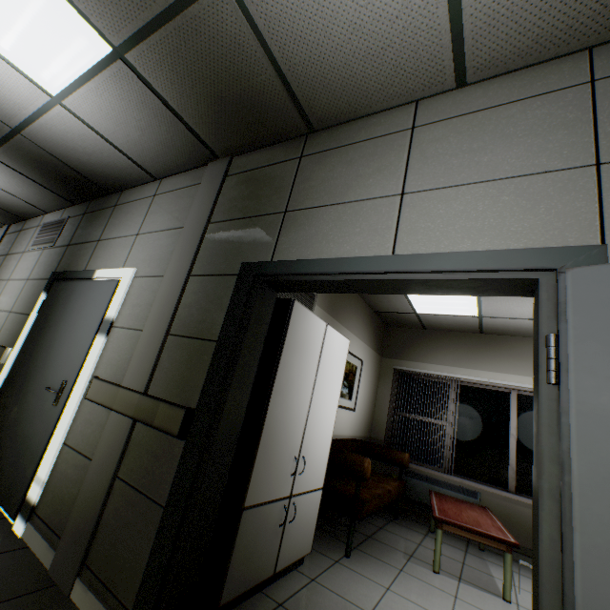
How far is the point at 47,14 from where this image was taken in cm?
192

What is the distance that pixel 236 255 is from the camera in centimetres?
224

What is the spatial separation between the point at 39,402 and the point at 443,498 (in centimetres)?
498

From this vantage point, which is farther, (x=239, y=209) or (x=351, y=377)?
(x=351, y=377)

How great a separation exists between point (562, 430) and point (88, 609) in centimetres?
254

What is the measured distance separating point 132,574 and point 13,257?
561 cm

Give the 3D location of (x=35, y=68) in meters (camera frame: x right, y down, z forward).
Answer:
(-2.05, -1.80, 2.32)

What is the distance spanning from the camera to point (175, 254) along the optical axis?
2.60m

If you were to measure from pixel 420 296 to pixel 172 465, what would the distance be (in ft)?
13.4

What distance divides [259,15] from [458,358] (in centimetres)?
584

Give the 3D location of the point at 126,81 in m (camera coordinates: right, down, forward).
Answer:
(-1.32, -1.65, 2.25)

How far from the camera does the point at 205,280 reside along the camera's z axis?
91.1 inches

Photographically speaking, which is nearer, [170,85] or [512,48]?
[512,48]

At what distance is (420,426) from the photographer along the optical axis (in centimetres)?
582

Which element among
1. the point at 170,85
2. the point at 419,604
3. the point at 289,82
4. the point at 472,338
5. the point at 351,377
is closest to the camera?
the point at 289,82

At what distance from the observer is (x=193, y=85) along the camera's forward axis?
2158mm

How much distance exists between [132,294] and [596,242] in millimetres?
3131

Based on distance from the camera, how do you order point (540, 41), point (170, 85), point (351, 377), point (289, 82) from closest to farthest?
1. point (540, 41)
2. point (289, 82)
3. point (170, 85)
4. point (351, 377)

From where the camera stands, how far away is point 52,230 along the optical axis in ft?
14.8

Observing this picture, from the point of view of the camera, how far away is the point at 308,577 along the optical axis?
2586mm

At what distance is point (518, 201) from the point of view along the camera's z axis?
1.40m

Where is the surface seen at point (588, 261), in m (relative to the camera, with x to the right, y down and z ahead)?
(1.08, -0.16, 1.16)

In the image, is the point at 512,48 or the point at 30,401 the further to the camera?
the point at 30,401
